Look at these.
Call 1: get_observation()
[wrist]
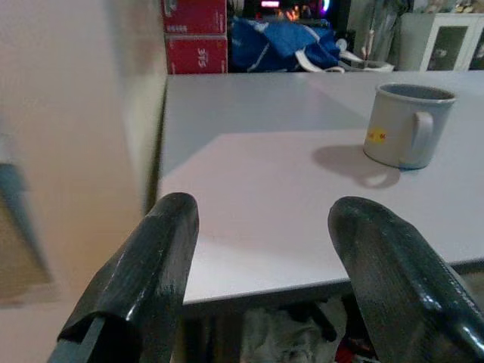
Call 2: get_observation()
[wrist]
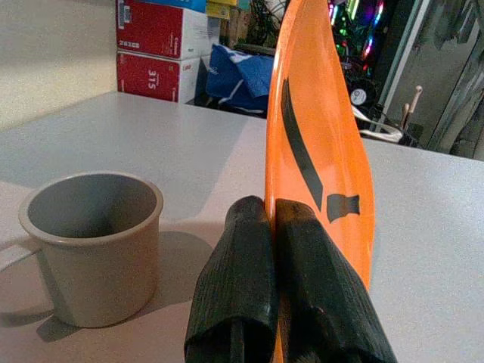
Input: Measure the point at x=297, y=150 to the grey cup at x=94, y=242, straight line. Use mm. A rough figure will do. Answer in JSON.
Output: {"result_mm": 120}
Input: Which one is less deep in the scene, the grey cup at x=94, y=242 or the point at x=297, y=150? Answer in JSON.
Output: {"result": "point at x=297, y=150"}
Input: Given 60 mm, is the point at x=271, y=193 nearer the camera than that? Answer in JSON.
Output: {"result": false}
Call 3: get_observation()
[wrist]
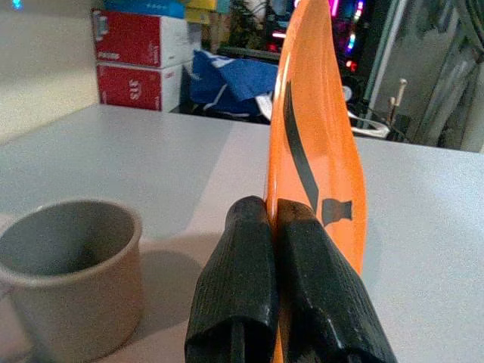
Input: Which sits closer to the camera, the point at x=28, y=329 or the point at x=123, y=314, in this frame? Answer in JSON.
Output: {"result": "point at x=28, y=329"}
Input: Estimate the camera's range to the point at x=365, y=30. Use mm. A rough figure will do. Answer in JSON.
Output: {"result_mm": 1078}
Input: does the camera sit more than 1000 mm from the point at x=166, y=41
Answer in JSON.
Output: {"result": false}
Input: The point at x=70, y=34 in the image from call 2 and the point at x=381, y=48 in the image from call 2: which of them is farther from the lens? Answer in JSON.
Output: {"result": "point at x=381, y=48 in the image from call 2"}
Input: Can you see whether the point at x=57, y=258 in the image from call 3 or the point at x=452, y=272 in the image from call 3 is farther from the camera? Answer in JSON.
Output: {"result": "point at x=452, y=272 in the image from call 3"}
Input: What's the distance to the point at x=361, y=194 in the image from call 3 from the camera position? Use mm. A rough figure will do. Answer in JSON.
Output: {"result_mm": 264}
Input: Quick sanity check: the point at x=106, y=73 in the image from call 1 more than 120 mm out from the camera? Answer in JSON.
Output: {"result": true}
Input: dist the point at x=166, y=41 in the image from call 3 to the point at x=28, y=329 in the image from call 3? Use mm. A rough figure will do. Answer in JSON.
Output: {"result_mm": 661}
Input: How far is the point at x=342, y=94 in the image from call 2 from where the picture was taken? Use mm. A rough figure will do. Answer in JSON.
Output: {"result_mm": 204}
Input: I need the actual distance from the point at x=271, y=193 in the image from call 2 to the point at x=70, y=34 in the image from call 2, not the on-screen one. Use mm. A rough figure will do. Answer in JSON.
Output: {"result_mm": 632}
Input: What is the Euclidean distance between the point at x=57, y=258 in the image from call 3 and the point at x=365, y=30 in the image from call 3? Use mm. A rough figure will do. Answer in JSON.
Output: {"result_mm": 1184}
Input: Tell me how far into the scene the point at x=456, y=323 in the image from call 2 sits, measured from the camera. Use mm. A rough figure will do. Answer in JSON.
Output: {"result_mm": 257}
